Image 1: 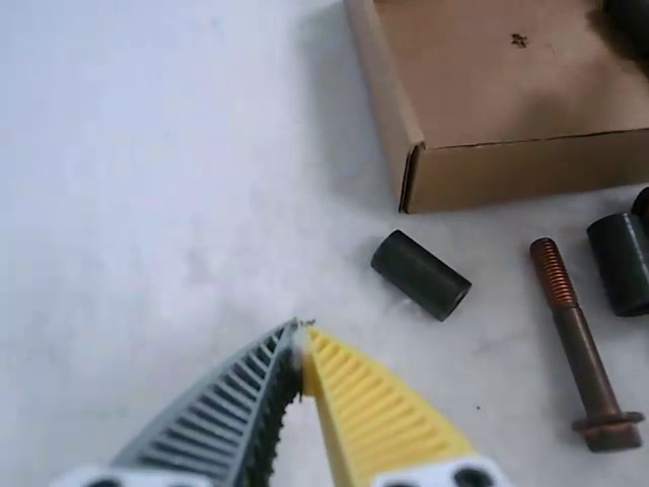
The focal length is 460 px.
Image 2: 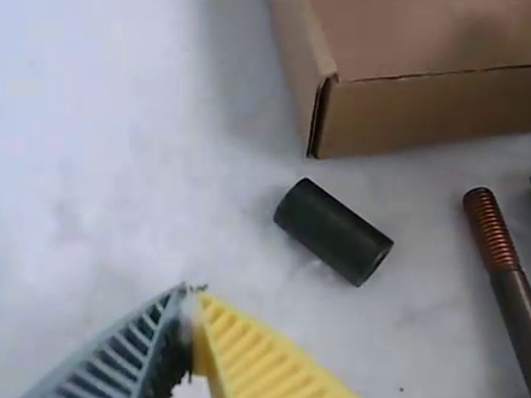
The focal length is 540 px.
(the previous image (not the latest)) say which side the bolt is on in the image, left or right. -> Right.
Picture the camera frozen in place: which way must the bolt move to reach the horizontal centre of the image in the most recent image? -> Left.
